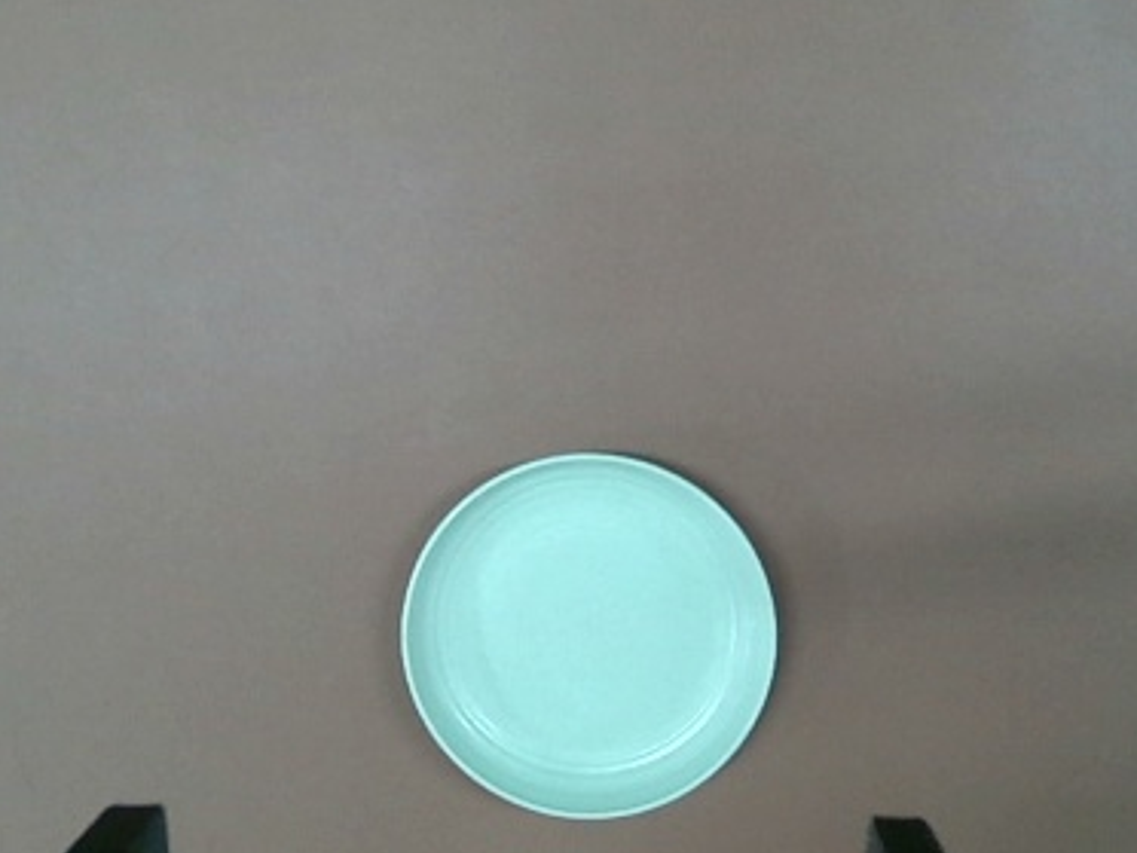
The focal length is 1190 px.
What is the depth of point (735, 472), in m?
0.648
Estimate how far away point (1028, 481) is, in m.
0.645
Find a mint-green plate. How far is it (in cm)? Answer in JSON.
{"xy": [588, 625], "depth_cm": 65.6}
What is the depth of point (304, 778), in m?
0.669
